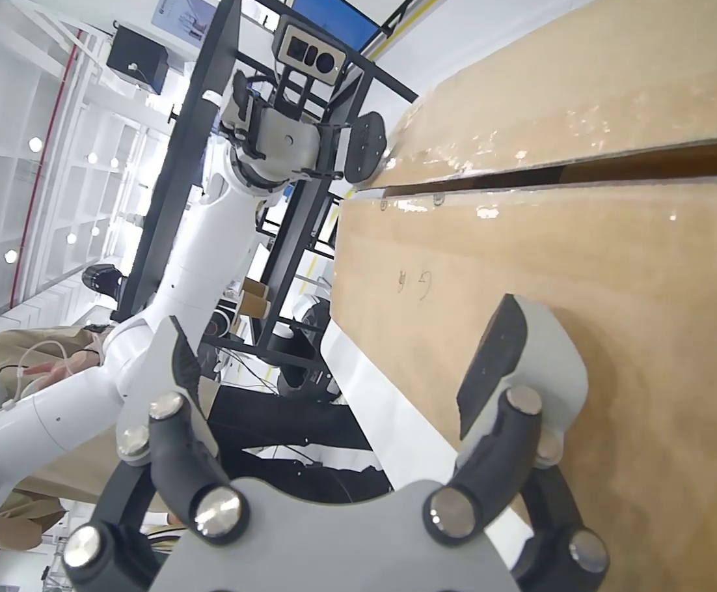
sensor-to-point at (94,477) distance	684mm.
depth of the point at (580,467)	106mm.
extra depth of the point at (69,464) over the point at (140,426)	591mm.
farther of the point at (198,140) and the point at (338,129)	The point at (198,140).
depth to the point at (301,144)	283mm.
